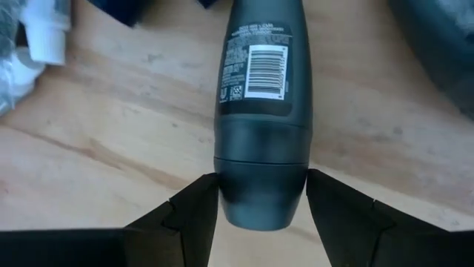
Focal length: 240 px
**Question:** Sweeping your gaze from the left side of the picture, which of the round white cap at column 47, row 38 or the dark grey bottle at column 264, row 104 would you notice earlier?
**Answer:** the round white cap

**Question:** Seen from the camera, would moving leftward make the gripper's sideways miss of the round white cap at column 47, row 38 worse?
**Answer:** no

